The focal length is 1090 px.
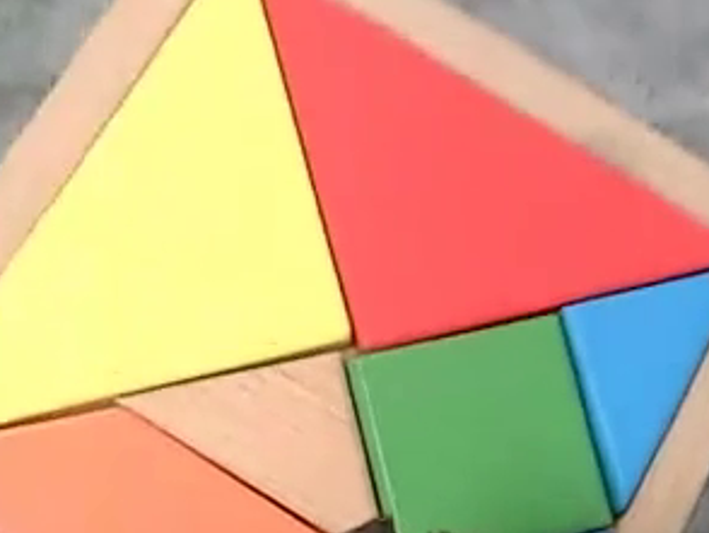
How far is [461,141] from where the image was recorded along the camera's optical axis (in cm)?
18.7

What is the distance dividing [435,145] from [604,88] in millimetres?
33

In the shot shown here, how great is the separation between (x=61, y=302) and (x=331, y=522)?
0.054 m

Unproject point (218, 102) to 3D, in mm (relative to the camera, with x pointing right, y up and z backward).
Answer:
(-22, 26, -185)

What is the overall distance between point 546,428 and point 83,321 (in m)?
0.075

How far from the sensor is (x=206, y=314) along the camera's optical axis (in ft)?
0.575

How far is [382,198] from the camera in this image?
0.183m

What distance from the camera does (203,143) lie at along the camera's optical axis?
0.601 ft

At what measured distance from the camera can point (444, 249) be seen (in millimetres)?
182

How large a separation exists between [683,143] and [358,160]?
0.190 ft

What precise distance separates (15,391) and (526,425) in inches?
3.12

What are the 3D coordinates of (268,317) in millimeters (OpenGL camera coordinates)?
(-14, -8, -176)

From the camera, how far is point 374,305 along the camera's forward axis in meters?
0.178

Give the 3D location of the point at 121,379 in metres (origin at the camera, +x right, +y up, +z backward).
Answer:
(-0.036, -0.018, -0.172)

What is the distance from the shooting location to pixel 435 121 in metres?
0.187

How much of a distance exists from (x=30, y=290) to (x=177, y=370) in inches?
1.00

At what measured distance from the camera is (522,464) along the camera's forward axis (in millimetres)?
173

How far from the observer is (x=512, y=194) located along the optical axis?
185 millimetres
